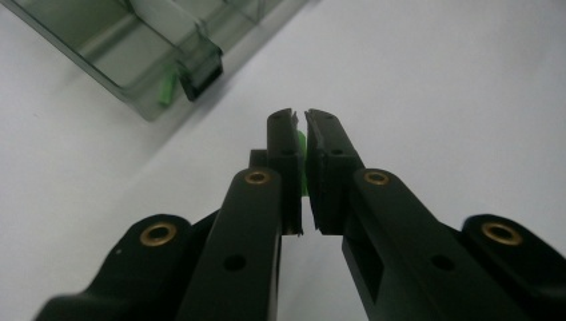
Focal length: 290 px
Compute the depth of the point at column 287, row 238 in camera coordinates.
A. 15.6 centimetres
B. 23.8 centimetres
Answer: A. 15.6 centimetres
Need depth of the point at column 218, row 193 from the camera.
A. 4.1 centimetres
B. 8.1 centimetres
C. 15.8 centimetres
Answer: C. 15.8 centimetres
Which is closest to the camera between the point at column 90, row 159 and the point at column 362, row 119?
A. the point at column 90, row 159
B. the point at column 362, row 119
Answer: A. the point at column 90, row 159
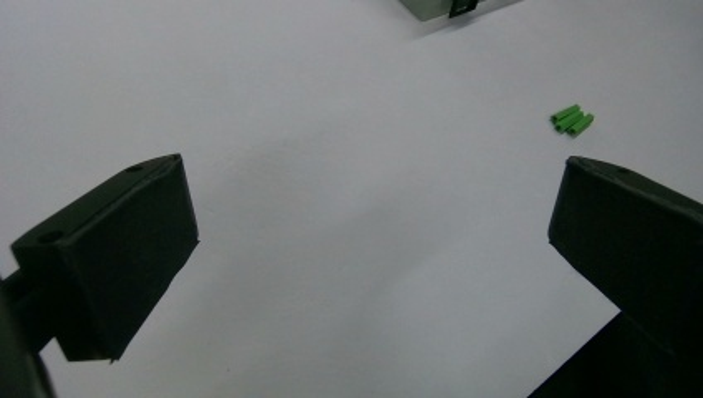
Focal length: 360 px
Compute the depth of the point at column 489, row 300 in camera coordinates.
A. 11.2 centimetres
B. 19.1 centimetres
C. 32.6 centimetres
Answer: B. 19.1 centimetres
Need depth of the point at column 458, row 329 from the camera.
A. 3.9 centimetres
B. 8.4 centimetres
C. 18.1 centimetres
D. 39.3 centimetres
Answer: C. 18.1 centimetres
